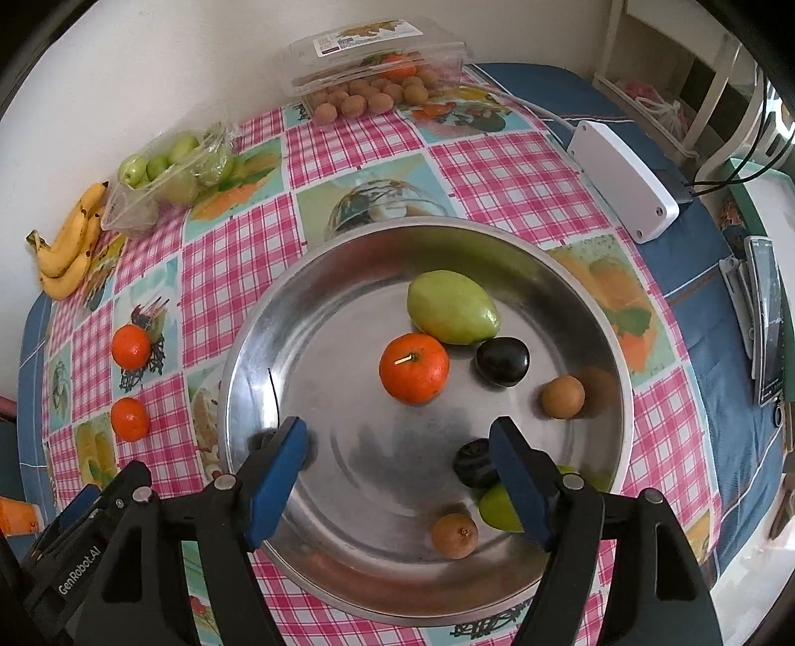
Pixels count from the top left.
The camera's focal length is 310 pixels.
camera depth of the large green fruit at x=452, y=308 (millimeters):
153
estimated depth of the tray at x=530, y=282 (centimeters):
16.6
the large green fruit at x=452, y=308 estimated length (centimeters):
5.4
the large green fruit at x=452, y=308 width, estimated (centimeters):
3.7
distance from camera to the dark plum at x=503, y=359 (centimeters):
15.0
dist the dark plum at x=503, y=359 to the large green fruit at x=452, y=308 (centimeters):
3.7
